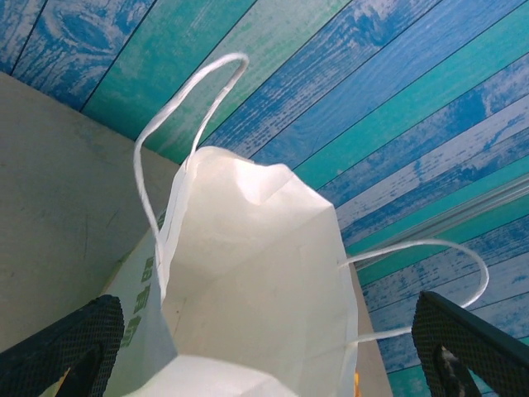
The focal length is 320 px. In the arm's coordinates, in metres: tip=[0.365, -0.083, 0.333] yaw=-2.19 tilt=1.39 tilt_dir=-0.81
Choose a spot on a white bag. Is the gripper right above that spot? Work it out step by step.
White bag: pixel (258, 293)
Where the gripper would land: below the picture
Error right in the picture ≈ 0.152 m
Error up in the picture ≈ 0.144 m
Picture right, in the arm's axes = (cos(yaw), sin(yaw)) = (cos(-2.19), sin(-2.19)) = (-0.580, -0.814)
Picture up, in the arm's axes = (-sin(yaw), cos(yaw)) = (0.814, -0.580)
Move = error right × picture right + error up × picture up = 0.152 × (-0.580, -0.814) + 0.144 × (0.814, -0.580) = (0.029, -0.207) m
Target = tip + move = (0.365, -0.083) + (0.029, -0.207) = (0.394, -0.290) m
Length of the move = √(0.029² + (-0.207)²) = 0.209 m
Lined up (within 0.02 m)? 0.209 ≥ 0.02, so no
